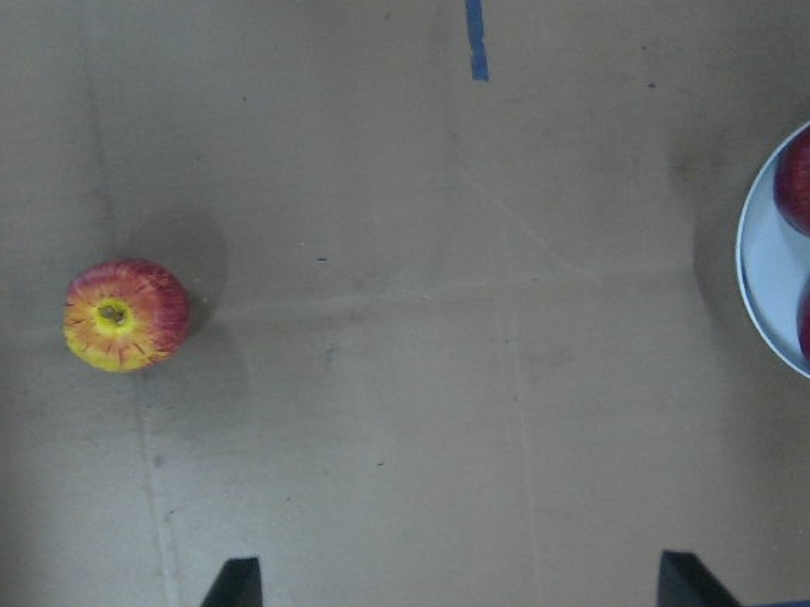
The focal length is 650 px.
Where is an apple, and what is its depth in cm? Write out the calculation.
Pixel: (126, 318)
Edge pixels: (126, 260), (126, 370)
Size in the image = 370 − 260 = 110 px
Real size ≈ 6.4 cm
Depth = focal length × real size ÷ size in the image = 650 × 6.4 ÷ 110 = 37.8 cm
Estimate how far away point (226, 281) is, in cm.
42.7
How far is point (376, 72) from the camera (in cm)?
41.6
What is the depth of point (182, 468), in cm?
43.6
